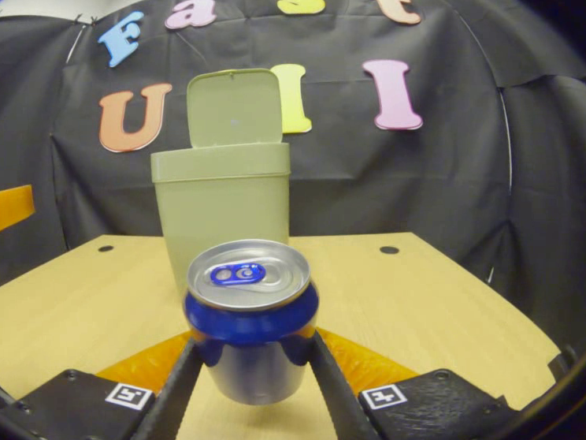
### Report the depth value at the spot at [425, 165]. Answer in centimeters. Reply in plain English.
From where the picture was taken, the spot at [425, 165] is about 74.1 centimeters away.

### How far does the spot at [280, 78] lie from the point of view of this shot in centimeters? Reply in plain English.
The range from the camera to the spot at [280, 78] is 73.6 centimeters.

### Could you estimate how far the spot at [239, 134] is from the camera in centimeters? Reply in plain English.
The distance between the lens and the spot at [239, 134] is 46.4 centimeters.

